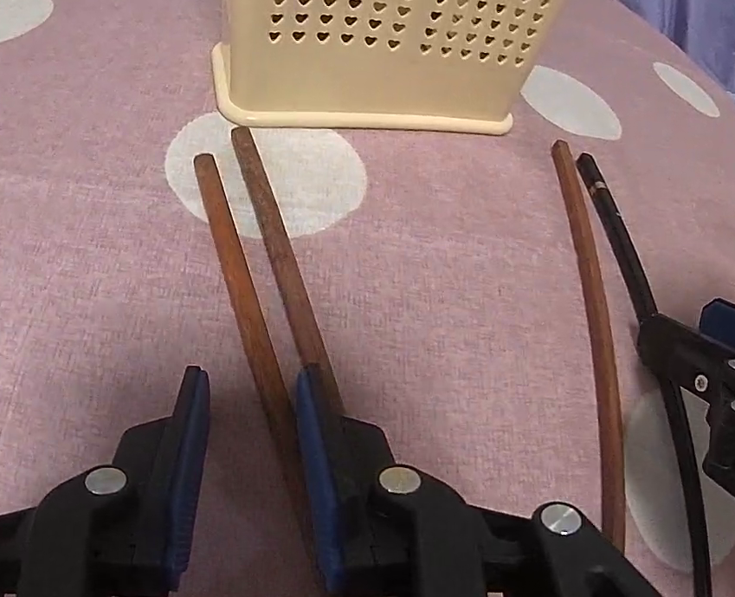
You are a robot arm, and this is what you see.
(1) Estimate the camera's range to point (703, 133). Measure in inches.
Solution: 12.3
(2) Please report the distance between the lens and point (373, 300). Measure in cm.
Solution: 15.9
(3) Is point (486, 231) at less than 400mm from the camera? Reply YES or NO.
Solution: YES
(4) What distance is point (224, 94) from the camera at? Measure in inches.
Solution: 7.5
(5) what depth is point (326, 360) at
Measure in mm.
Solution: 141
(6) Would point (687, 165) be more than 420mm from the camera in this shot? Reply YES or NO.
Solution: NO
